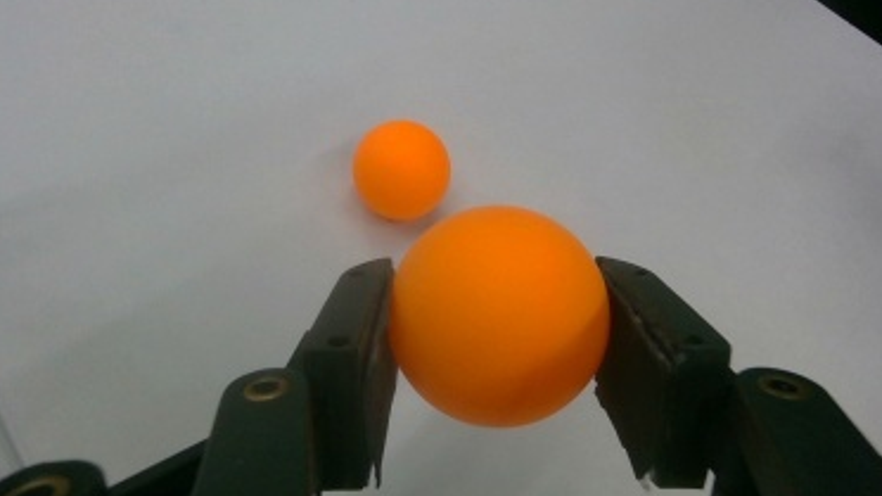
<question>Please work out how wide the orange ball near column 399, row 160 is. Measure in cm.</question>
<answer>Looks like 3.7 cm.</answer>
